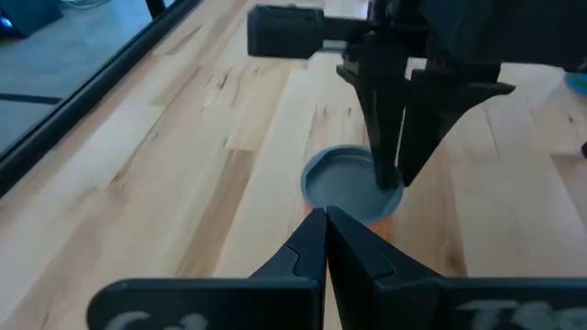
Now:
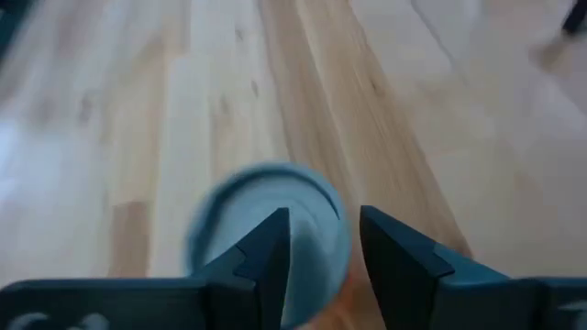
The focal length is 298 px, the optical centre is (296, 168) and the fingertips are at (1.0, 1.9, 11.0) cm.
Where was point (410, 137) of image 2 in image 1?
[448, 177]
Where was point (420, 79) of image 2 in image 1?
[469, 146]
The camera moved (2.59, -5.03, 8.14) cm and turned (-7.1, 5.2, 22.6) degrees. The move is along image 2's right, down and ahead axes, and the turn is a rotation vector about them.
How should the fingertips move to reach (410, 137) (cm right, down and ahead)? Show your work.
In image 1: (448, 177)
Lens distortion: small
Corrected for the turn = (448, 177) rotated by (7.1, -5.2, -22.6) degrees = (403, 89)
Shift in y = 89 - 137 = -48 px
Pixels from centre = 89 - 168 = -79 px
Depth = (focal length · move down - pixels from centre · move ahead) / shift = (298 · (-5.03) - (-79) · 8.14) / (-48) = (-1498.94 - (-643.06)) / (-48) = -855.88 / (-48) = 17.8 cm
Right of the camera = (x - centre x) · depth / focal length = (410 - 296) · 17.8 / 298 = 6.8 cm
Down from the camera = (y - centre y) · depth / focal length = (137 - 168) · 17.8 / 298 = -1.9 cm
Offset = (right, down, depth) - fingertips = (6.8, -1.9, 17.8) - (1.0, 1.9, 11.0) = (5.8, -3.8, 6.8) cm
If I closed now, would that point be between the fingertips? no
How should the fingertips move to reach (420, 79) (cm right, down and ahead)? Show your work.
In image 1: (469, 146)
Lens distortion: small
Corrected for the turn = (469, 146) rotated by (7.1, -5.2, -22.6) degrees = (412, 52)
Shift in y = 52 - 79 = -27 px
Pixels from centre = 52 - 168 = -116 px
Depth = (focal length · move down - pixels from centre · move ahead) / shift = (298 · (-5.03) - (-116) · 8.14) / (-27) = (-1498.94 - (-944.24)) / (-27) = -554.7 / (-27) = 20.5 cm
Right of the camera = (x - centre x) · depth / focal length = (420 - 296) · 20.5 / 298 = 8.5 cm
Down from the camera = (y - centre y) · depth / focal length = (79 - 168) · 20.5 / 298 = -6.1 cm
Offset = (right, down, depth) - fingertips = (8.5, -6.1, 20.5) - (1.0, 1.9, 11.0) = (7.5, -8.0, 9.5) cm
If I closed now, would that point be between the fingertips? no
